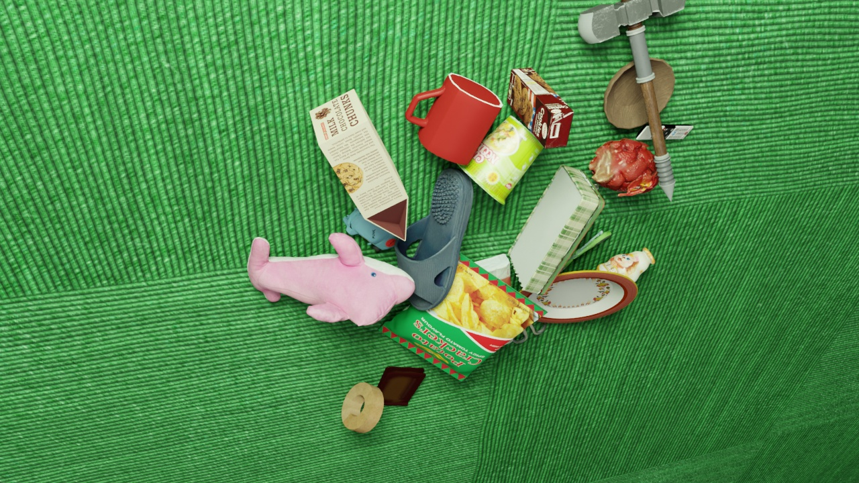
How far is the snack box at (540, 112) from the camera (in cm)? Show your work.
Opposite edges: (510, 74), (568, 138)
Actual size ≈ 12.0 cm
Apparent size = √((568 − 510)² + (138 − 74)²) = 86 px
Focal length ≈ 620 px
Depth = focal length × actual size ÷ apparent size = 620 × 12.0 ÷ 86 = 86.5 cm
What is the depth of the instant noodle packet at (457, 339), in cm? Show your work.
Opposite edges: (382, 331), (543, 311)
Actual size ≈ 29.1 cm
Apparent size = √((543 − 382)² + (331 − 311)²) = 162 px
Depth = focal length × actual size ÷ apparent size = 620 × 29.1 ÷ 162 = 111.4 cm
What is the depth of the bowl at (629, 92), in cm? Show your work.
Opposite edges: (604, 92), (673, 91)
Actual size ≈ 10.6 cm
Apparent size = √((673 − 604)² + (92 − 91)²) = 69 px
Depth = focal length × actual size ÷ apparent size = 620 × 10.6 ÷ 69 = 95.2 cm
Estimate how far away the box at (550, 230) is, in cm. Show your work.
Opposite edges: (587, 177), (518, 281)
Actual size ≈ 21.1 cm
Apparent size = √((587 − 518)² + (281 − 177)²) = 125 px
Depth = focal length × actual size ÷ apparent size = 620 × 21.1 ÷ 125 = 104.7 cm
